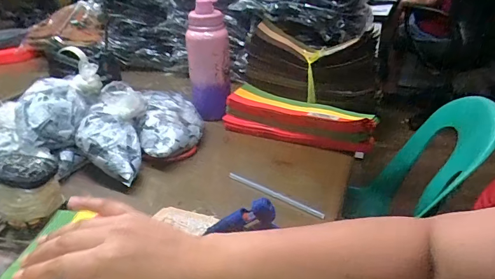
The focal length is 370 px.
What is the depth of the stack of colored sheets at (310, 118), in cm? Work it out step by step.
Edge pixels: (226, 103), (374, 139)
True size: about 32.1 cm
Apparent size = sqrt((374 - 226)^2 + (139 - 103)^2) = 152 px
Depth = focal length * true size / apparent size = 370 * 32.1 / 152 = 78.1 cm
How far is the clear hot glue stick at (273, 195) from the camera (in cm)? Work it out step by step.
Edge pixels: (228, 174), (324, 217)
True size: about 17.2 cm
Apparent size = sqrt((324 - 228)^2 + (217 - 174)^2) = 105 px
Depth = focal length * true size / apparent size = 370 * 17.2 / 105 = 60.6 cm
